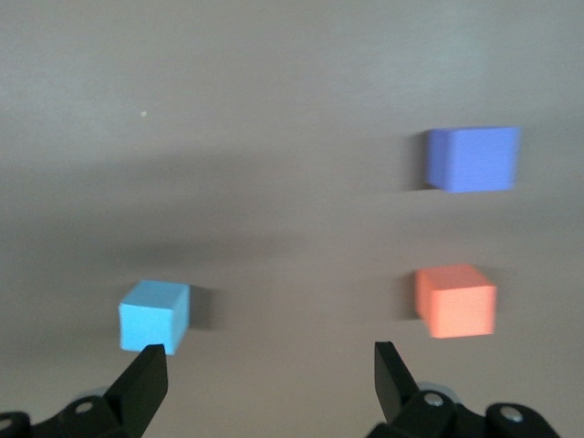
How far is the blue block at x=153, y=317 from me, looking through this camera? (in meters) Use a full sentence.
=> Relative to the camera, the blue block at x=153, y=317 sits at a depth of 0.387 meters.
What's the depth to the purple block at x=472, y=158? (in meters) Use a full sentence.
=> The camera is separated from the purple block at x=472, y=158 by 0.329 meters.
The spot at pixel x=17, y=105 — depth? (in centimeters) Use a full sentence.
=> Measured from the camera, the spot at pixel x=17, y=105 is 38.0 centimeters away.
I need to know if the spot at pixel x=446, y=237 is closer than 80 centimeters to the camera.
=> yes
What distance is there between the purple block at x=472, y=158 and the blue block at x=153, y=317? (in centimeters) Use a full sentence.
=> Measured point to point, the purple block at x=472, y=158 and the blue block at x=153, y=317 are 36.6 centimeters apart.
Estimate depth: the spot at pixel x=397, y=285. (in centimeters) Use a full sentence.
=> The camera sees the spot at pixel x=397, y=285 at a depth of 43.7 centimeters.
